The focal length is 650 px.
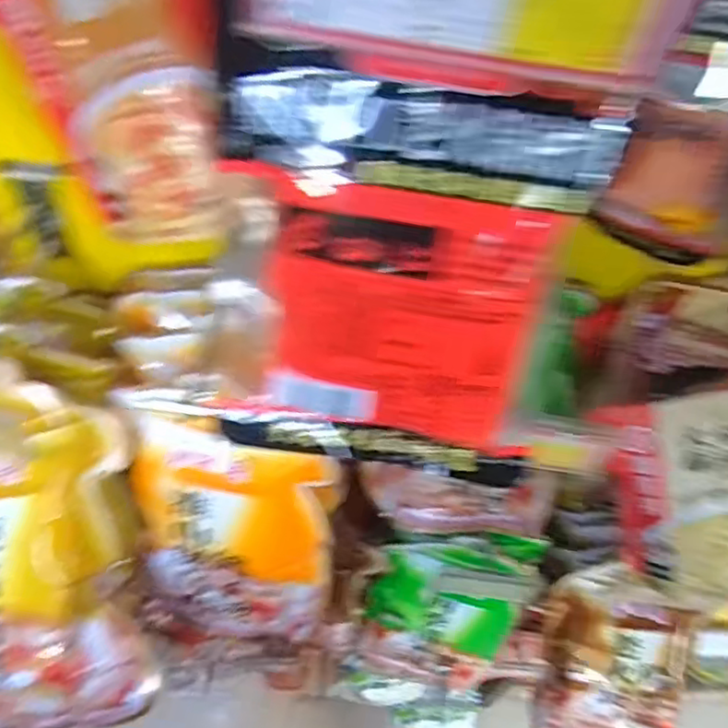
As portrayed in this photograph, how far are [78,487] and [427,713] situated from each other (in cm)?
93.9

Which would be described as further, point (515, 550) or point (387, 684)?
point (387, 684)

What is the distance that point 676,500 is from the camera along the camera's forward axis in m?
0.430

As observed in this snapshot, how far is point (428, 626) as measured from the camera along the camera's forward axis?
0.596 metres

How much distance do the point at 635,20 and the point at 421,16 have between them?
1.90 inches

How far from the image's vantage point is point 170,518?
398 mm

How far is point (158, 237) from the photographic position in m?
0.343

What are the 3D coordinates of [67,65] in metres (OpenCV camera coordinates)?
(-0.136, -0.136, 0.298)

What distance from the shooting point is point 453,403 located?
24.6 cm

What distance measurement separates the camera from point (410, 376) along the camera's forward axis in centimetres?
24.1

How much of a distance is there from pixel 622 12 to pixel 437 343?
0.378 feet

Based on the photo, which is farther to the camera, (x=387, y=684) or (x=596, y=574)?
(x=387, y=684)

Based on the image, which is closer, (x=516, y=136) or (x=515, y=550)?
(x=516, y=136)

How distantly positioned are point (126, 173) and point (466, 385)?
20.1 cm

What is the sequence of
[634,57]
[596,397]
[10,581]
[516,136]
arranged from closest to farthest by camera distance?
[634,57]
[516,136]
[10,581]
[596,397]

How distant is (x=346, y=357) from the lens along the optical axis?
0.239 m

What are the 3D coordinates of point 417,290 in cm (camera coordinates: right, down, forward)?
(1.8, -2.5, 22.0)

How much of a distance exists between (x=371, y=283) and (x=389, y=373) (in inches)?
1.48

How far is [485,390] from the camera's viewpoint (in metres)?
0.244

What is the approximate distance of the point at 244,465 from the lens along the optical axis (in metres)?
0.380

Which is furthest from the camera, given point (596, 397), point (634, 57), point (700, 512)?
point (596, 397)

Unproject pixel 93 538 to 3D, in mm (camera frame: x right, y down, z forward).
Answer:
(-150, 97, 361)

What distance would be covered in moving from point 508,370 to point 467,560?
1.119ft
